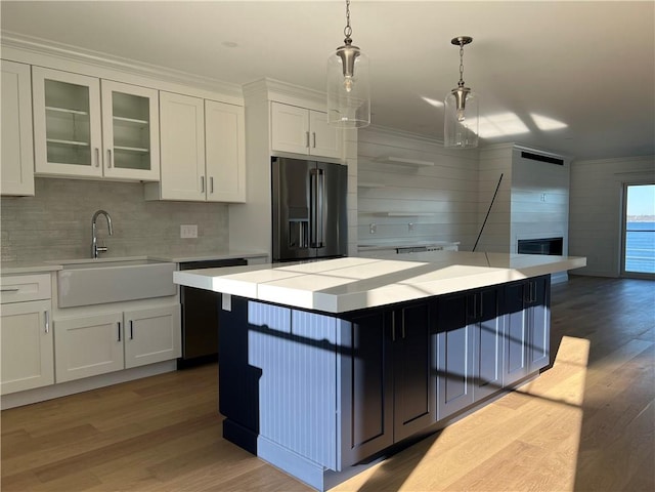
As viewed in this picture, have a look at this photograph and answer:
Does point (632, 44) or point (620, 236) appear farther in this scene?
point (620, 236)

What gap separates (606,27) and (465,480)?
2.82 m

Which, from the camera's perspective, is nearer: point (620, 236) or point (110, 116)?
point (110, 116)

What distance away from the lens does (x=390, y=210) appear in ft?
22.0

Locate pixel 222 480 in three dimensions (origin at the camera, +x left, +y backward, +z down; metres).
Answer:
(0.47, -2.21, 1.04)

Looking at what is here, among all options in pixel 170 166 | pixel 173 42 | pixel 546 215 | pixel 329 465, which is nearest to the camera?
pixel 329 465

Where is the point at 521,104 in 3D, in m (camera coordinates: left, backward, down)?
(-2.00, -5.13, -1.46)

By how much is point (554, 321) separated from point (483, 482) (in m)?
3.94

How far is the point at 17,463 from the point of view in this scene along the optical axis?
7.86 feet

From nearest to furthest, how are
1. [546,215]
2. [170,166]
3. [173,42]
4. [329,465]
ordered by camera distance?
1. [329,465]
2. [173,42]
3. [170,166]
4. [546,215]

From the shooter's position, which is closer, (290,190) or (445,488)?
(445,488)

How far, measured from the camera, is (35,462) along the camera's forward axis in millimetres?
2406

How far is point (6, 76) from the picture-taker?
3217mm

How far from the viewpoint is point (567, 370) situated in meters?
3.86

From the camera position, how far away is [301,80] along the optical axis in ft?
13.8

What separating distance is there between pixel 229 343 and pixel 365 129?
14.3 feet

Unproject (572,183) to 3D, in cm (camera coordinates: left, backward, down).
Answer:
(-483, -982, -122)

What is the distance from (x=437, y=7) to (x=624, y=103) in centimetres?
329

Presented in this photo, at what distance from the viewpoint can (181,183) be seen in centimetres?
412

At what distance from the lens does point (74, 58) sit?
3504 millimetres

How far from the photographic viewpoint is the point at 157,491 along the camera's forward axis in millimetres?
2123

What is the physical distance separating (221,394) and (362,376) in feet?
2.97

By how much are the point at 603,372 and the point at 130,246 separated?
387 centimetres
